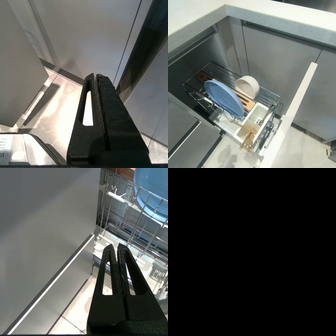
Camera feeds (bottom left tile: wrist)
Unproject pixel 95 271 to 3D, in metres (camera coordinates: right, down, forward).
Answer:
(0.062, 0.106, 0.822)

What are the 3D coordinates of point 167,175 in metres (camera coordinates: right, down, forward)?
(0.204, -0.189, 0.350)

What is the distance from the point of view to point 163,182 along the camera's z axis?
0.364 metres

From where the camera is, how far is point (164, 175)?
35.4 centimetres

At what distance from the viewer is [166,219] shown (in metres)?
0.388

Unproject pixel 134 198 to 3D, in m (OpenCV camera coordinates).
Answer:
(0.143, -0.151, 0.414)

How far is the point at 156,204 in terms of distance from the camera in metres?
0.397

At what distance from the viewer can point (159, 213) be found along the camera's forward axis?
40.4cm

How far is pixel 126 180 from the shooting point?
423mm

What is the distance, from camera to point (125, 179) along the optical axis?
42.0cm

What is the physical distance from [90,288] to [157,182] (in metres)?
0.600

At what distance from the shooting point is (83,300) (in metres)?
0.794

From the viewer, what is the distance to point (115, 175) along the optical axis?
0.435 metres
